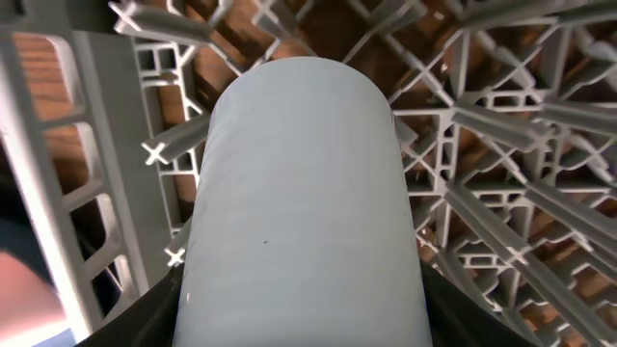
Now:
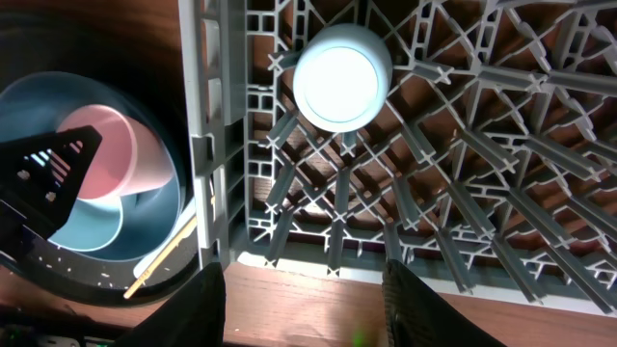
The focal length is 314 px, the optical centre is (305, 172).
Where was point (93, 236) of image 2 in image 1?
out of view
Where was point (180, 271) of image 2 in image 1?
out of view
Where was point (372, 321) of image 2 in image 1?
out of view
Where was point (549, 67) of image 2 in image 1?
[524, 180]
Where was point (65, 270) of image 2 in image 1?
out of view
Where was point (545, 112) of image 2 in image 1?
[527, 227]
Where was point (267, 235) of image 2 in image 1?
out of view
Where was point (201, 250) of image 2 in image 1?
out of view
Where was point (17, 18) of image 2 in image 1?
out of view
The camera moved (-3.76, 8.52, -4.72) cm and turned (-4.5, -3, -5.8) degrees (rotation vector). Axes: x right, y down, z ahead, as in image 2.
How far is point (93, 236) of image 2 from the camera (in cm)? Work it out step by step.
In image 1: out of view, so can't triangulate
Estimated depth ~ 33.4 cm
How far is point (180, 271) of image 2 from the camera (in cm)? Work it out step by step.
In image 1: out of view, so can't triangulate
Estimated depth ~ 39.2 cm
